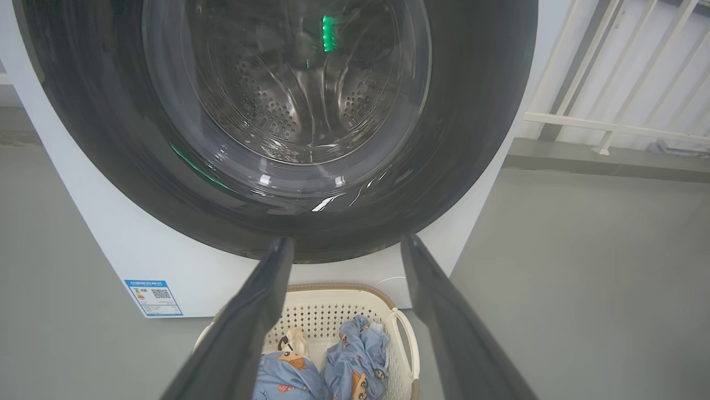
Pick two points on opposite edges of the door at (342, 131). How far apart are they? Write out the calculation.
Actual size ≈ 46.3 cm
Opposite edges: (68, 131), (507, 131)
Apparent size = 507 - 68 = 439 px
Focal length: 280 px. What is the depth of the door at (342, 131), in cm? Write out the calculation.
Distance = focal length * actual size / apparent size = 280 * 46.3 / 439 = 29.5 cm
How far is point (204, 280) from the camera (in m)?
0.454
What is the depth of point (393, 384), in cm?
40.6
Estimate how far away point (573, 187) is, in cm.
112.1
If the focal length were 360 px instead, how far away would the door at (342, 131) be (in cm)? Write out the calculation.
Distance = focal length * actual size / apparent size = 360 * 46.3 / 439 = 38.0 cm
